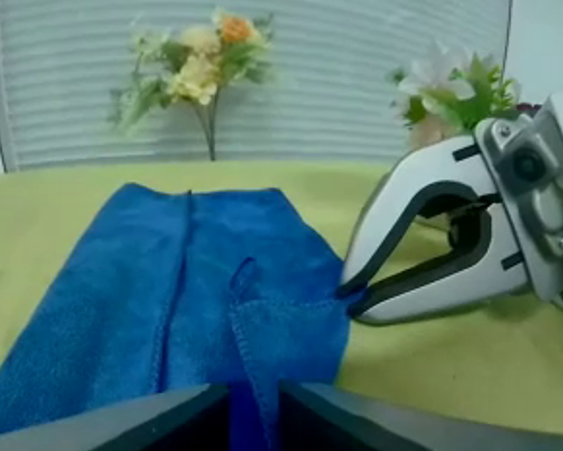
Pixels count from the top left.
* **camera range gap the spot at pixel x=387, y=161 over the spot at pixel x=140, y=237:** 39.5 centimetres
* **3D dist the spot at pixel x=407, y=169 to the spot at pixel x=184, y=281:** 14.1 centimetres
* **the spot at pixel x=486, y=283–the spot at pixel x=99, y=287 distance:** 21.0 centimetres
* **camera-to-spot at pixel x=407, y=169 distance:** 15.8 centimetres
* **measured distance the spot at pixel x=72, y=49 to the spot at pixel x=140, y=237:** 38.5 centimetres
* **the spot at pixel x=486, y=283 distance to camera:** 14.3 centimetres
